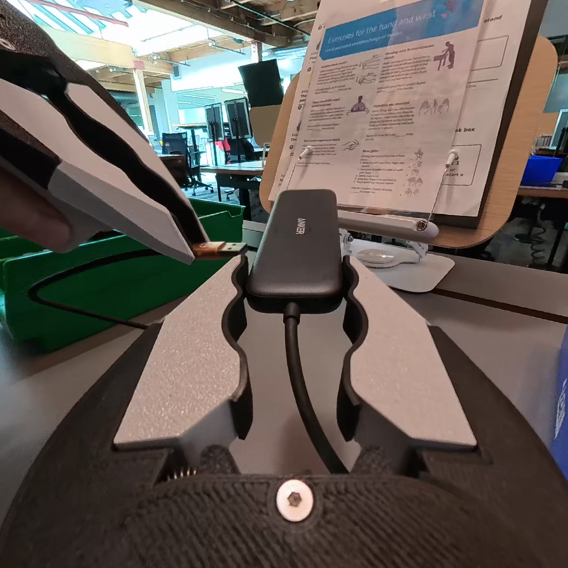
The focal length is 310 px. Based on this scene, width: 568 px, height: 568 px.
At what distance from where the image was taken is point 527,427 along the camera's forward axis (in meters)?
0.06

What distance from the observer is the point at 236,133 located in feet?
9.39

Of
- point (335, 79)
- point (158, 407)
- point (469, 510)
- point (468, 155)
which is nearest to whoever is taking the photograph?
point (469, 510)

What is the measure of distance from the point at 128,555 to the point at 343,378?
0.05 metres

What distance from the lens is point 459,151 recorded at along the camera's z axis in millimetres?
339

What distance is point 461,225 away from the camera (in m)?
0.33

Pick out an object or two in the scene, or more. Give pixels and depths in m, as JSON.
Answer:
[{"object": "green bin", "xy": [86, 288], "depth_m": 0.321}]

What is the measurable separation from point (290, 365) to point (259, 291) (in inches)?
1.27

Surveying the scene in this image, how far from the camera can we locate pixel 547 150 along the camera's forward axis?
2736 mm

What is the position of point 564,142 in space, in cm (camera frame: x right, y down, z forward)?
(181.9, -91.6, 193.9)

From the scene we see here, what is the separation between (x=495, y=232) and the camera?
0.31 metres

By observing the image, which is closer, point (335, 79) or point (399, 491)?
point (399, 491)

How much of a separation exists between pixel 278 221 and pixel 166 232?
0.186ft

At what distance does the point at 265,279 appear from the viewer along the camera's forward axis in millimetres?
127

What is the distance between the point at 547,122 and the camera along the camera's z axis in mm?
2805

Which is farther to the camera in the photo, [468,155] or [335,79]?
[335,79]

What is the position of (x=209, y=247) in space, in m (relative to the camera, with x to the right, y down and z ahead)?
(-0.039, -0.019, 0.162)

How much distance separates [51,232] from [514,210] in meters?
1.77
